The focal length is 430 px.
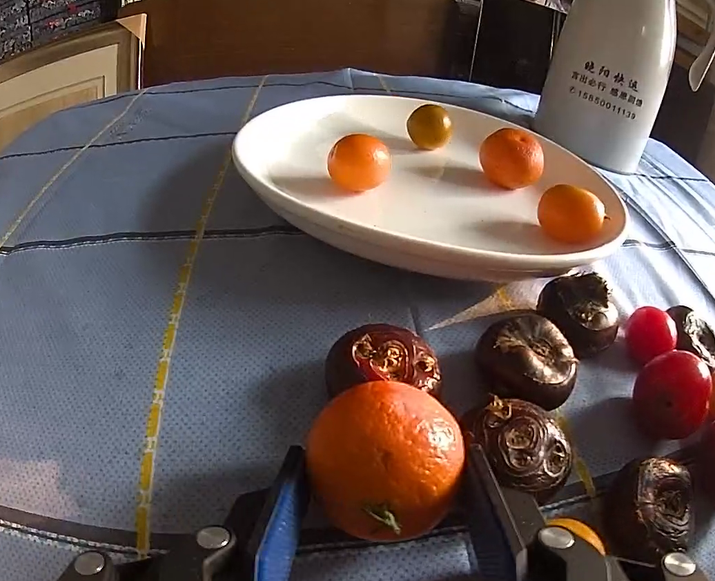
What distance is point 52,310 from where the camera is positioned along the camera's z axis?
6.99 inches

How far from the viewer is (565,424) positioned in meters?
0.152

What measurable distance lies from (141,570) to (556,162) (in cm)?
36.1

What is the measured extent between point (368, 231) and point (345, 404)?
84mm

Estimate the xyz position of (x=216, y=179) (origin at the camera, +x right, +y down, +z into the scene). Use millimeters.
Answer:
(-99, -81, 282)

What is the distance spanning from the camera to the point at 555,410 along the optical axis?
157mm

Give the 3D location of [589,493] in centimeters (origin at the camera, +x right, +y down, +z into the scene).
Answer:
(8.7, 7.3, 12.8)

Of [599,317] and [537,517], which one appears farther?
[599,317]

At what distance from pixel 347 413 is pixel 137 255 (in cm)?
17.0

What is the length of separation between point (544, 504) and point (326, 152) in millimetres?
269

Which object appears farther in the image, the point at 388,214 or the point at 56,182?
the point at 56,182

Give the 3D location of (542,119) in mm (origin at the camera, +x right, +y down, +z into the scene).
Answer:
(213, -212, 444)

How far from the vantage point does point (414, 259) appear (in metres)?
0.175

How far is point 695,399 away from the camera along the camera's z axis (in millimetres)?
130

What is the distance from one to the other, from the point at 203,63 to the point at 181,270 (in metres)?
1.016

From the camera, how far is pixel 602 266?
0.807ft

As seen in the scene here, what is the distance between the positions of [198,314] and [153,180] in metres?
0.155

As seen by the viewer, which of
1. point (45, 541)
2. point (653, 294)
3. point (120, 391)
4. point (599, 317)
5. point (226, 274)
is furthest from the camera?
point (653, 294)

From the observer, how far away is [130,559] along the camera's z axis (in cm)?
9.9

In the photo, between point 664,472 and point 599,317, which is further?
point 599,317

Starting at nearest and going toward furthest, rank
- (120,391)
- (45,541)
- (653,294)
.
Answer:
(45,541)
(120,391)
(653,294)

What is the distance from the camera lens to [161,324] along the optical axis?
176 millimetres

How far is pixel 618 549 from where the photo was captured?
0.104 metres
